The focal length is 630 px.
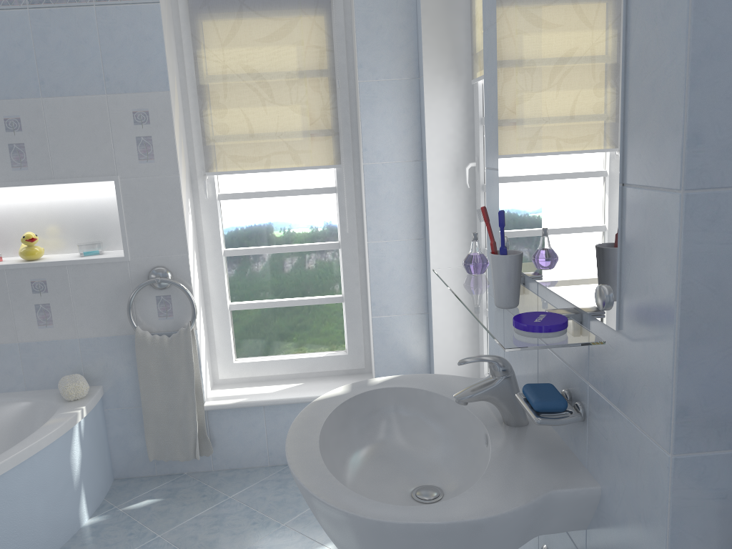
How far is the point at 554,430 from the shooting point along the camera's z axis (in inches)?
48.5

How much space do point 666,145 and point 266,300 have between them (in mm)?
2356

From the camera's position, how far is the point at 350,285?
2.95 meters

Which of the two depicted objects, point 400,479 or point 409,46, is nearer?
point 400,479

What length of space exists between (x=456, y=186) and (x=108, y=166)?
4.68 ft

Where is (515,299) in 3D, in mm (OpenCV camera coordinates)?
(264, 45, 1118)

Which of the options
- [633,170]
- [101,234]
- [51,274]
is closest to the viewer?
[633,170]

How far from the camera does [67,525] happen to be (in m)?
2.41

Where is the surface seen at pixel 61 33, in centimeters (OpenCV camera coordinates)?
(-119, -94, 248)

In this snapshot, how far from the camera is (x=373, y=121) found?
2.63 metres

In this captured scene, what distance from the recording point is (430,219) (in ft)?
8.60

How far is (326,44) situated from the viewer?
8.91 ft

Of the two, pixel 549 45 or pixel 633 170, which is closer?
pixel 633 170

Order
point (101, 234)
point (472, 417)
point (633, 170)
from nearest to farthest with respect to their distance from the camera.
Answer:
point (633, 170) → point (472, 417) → point (101, 234)

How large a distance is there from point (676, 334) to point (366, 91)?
6.70ft

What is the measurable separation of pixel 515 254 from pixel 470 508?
1.45ft

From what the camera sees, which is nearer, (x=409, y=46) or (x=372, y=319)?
(x=409, y=46)

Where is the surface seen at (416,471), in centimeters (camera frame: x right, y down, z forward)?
(11, 43, 137)

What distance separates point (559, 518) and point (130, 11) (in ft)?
7.79

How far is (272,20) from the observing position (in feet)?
8.80

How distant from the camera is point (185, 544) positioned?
2.35 meters

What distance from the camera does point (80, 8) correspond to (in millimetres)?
2470

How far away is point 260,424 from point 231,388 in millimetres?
232
